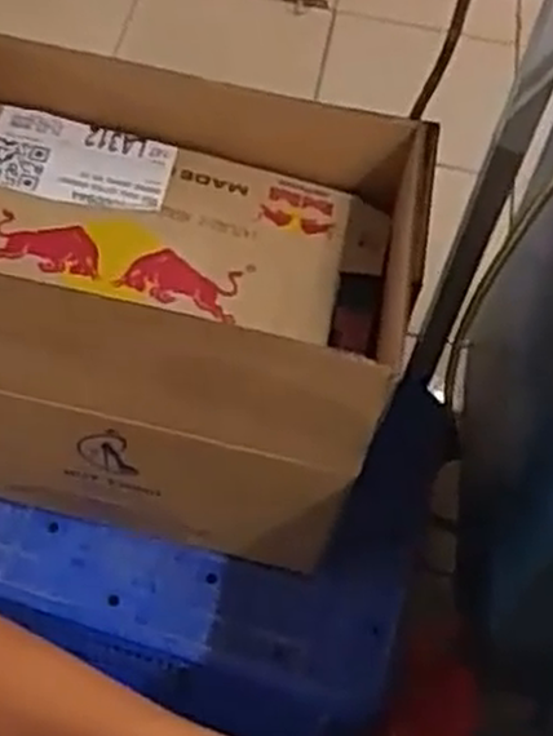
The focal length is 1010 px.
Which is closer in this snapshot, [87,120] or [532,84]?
[532,84]

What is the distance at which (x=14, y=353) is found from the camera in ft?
2.773

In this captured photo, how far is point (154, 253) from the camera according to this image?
0.921 metres

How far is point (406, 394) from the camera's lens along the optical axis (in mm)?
1152

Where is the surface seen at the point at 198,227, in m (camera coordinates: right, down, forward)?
(-0.073, -0.131, 0.941)

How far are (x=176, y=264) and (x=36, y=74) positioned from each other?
0.229 m

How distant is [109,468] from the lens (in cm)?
95.9

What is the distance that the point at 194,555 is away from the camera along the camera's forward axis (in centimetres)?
107.0

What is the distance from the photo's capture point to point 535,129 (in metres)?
0.915

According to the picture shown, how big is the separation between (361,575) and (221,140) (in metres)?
0.466

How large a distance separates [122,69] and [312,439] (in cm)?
38.7

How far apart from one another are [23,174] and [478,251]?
0.449m

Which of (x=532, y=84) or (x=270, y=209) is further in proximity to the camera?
(x=270, y=209)

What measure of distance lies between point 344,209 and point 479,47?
1196mm

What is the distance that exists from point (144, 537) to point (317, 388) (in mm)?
364

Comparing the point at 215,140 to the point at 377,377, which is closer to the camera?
the point at 377,377

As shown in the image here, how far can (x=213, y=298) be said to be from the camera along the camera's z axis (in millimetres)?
905

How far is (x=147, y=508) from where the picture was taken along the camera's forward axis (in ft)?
3.318

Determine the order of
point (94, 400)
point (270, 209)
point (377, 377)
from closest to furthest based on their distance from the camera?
point (377, 377) → point (94, 400) → point (270, 209)

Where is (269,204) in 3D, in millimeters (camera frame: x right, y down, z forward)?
(-7, -156, 971)

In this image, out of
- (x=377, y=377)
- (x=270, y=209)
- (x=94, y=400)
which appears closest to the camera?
(x=377, y=377)

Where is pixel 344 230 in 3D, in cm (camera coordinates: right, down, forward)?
(6.4, -13.1, 96.7)

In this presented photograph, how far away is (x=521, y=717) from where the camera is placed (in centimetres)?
109.3
